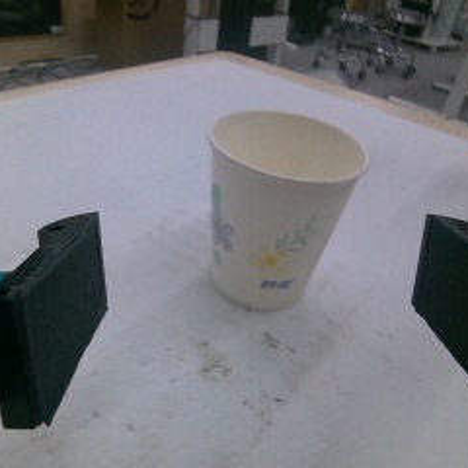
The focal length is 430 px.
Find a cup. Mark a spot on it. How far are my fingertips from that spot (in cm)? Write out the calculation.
Where the fingertips would meet: pixel (258, 261), depth ~ 11.4 cm
Cup: pixel (287, 209), depth ~ 17.0 cm
Forward = object depth - fingertip depth = 17.0 - 11.4 = 5.6 cm
Right of the fingertips ~ 1.6 cm
Down from the fingertips ~ -1.7 cm
Distance = sqrt(forward**2 + right**2 + down**2) = sqrt(5.6**2 + 1.6**2 + (-1.7)**2) = 6.1 cm
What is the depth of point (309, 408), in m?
0.173
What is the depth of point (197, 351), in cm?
19.0
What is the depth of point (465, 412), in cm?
18.0
